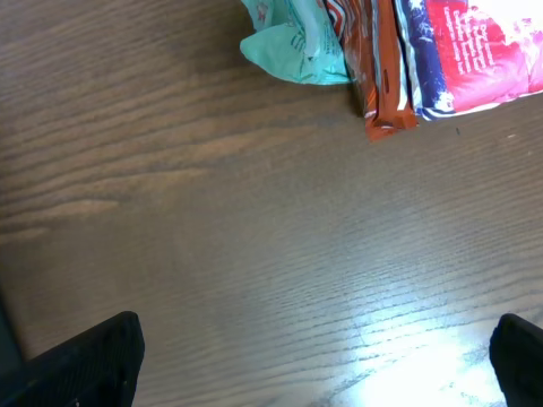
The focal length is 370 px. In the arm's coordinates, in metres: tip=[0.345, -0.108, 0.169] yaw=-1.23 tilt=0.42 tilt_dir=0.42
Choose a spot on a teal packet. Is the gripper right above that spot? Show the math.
Teal packet: pixel (292, 46)
Spot straight below the gripper: (320, 240)
Offset right in the image ≈ -0.018 m
Offset up in the image ≈ 0.125 m
Image right, in the arm's axes = (cos(yaw), sin(yaw)) = (cos(-1.23), sin(-1.23)) = (0.334, -0.942)
Image up, in the arm's axes = (-sin(yaw), cos(yaw)) = (0.942, 0.334)
Move = offset right × image right + offset up × image up = -0.018 × (0.334, -0.942) + 0.125 × (0.942, 0.334) = (0.112, 0.059) m
Goal = tip + move = (0.345, -0.108) + (0.112, 0.059) = (0.457, -0.049) m
Length of the move = √(0.112² + 0.059²) = 0.127 m
Lined up (within 0.02 m)? 0.127 ≥ 0.02, so no
